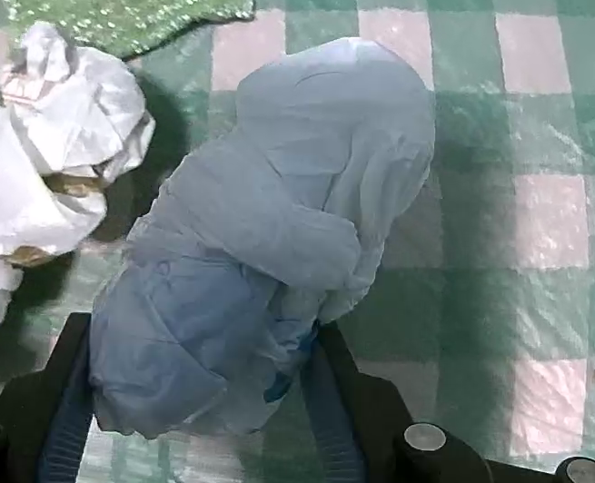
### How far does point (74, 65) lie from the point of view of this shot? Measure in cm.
Roughly 16.3 centimeters from the viewpoint.

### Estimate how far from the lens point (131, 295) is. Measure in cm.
Estimated at 9.5 centimeters.

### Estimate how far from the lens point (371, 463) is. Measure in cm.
Its depth is about 7.6 centimeters.

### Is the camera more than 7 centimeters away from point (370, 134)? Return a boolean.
True

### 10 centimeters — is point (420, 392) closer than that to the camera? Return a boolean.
False

